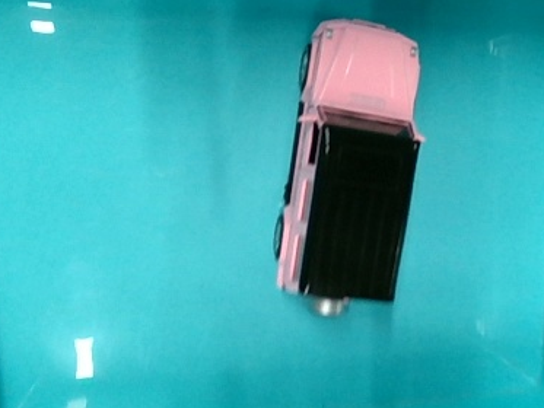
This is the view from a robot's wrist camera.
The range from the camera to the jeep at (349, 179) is 23cm.
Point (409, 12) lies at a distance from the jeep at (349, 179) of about 10cm.
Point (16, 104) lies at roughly 26cm from the camera.
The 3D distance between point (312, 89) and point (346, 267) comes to 8cm.
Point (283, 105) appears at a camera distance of 27cm.
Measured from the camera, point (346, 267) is 24cm away.
